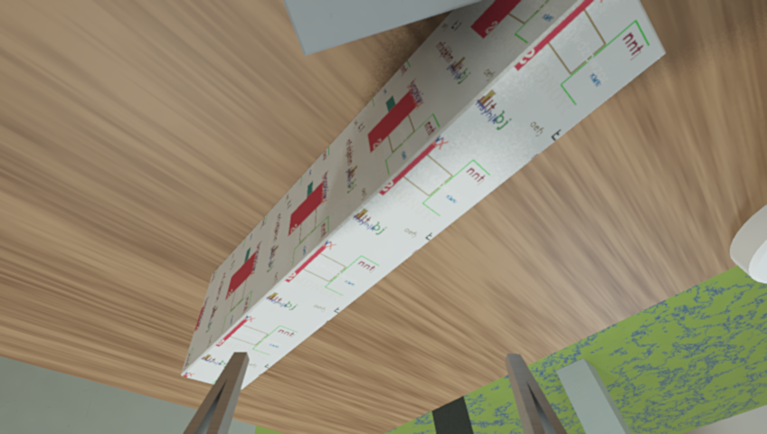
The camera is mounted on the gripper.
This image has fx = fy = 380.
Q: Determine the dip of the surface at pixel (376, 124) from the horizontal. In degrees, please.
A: approx. 90 degrees
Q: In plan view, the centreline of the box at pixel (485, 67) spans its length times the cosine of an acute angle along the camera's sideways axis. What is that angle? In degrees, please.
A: approx. 47 degrees
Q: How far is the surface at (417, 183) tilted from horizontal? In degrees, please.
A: approx. 0 degrees
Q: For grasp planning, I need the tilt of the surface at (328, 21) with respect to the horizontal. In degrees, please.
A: approx. 0 degrees
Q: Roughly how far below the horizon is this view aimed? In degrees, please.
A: approx. 50 degrees
